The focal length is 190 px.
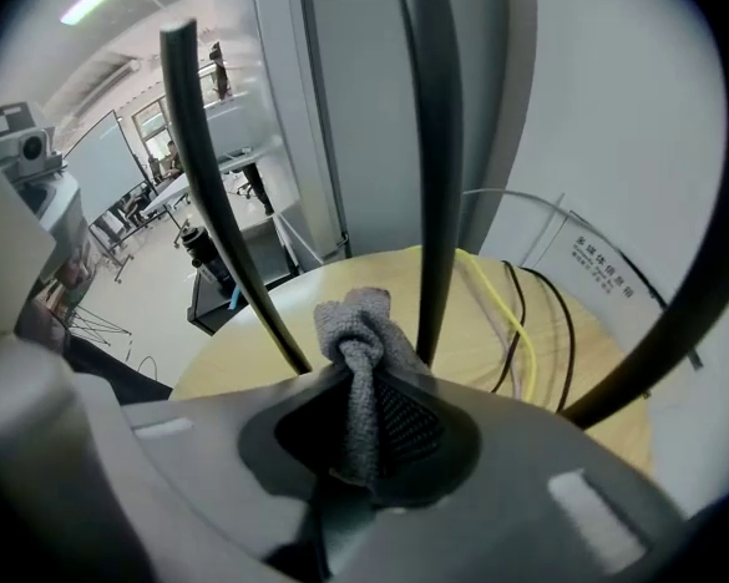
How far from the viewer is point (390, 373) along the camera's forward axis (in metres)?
0.103

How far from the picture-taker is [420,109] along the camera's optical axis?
3.5 cm

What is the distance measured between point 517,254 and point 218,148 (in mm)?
1048

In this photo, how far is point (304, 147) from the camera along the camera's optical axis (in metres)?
0.171

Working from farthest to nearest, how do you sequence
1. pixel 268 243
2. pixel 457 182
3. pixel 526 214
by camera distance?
pixel 268 243
pixel 526 214
pixel 457 182

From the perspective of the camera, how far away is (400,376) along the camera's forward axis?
0.328 ft

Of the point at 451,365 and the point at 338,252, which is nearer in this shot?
the point at 451,365

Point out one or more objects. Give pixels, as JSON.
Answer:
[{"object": "yellow cable", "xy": [509, 317]}]

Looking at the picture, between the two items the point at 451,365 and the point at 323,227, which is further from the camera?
the point at 323,227

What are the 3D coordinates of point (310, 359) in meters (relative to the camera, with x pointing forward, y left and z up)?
(0.176, 0.052, -0.067)

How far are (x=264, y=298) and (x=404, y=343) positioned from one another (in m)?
0.084

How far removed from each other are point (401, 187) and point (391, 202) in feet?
0.109

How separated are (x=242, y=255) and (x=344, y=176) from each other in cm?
22.9

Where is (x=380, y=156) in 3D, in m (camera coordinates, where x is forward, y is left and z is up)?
(0.240, -0.025, 0.201)

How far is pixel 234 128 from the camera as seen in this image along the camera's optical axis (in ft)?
1.661

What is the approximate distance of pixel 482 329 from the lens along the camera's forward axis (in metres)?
0.179

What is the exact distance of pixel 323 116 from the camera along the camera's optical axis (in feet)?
0.530

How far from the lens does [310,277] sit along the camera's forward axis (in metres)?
0.236
